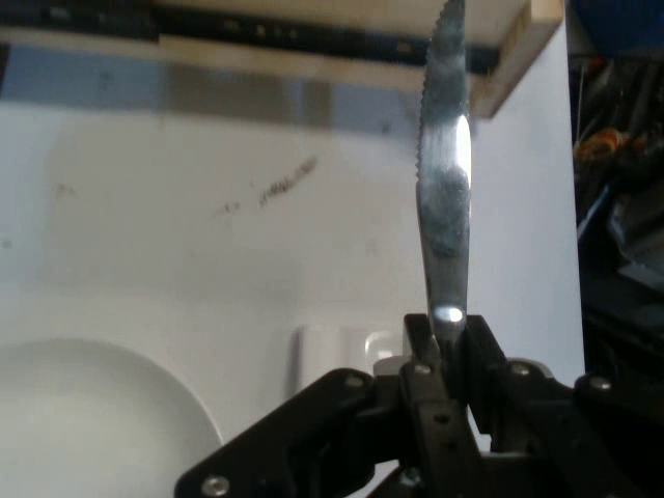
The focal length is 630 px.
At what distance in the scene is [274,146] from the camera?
0.407 meters

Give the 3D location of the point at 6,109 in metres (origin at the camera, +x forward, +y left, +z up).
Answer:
(0.393, 0.202, 0.086)

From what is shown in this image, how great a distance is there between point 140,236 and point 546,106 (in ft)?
0.935

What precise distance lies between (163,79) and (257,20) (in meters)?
0.099

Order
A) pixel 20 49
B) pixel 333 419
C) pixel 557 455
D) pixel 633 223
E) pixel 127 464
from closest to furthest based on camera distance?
pixel 557 455 → pixel 333 419 → pixel 127 464 → pixel 20 49 → pixel 633 223

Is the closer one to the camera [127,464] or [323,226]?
[127,464]

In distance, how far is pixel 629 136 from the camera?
27.79 inches

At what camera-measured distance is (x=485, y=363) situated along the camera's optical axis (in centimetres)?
14.6

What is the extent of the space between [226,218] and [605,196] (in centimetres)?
52.5

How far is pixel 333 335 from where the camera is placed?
1.176 feet

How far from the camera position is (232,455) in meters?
0.110

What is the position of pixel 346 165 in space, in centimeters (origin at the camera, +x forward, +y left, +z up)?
(40.8, -0.9, 5.4)

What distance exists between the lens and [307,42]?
350 mm

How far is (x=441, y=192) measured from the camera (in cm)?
17.3

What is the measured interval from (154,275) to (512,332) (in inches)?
8.63

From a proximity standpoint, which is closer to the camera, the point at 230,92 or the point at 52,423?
the point at 52,423

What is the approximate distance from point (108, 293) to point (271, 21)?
18.0 centimetres

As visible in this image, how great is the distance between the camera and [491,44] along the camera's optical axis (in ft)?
1.110

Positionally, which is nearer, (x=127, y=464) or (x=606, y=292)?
(x=127, y=464)

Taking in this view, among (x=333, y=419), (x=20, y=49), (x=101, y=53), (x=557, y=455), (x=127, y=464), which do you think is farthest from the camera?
(x=20, y=49)

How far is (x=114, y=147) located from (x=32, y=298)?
0.103m

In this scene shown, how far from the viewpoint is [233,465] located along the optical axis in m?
0.107

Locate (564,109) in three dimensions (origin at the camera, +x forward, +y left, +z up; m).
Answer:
(0.439, -0.161, 0.096)
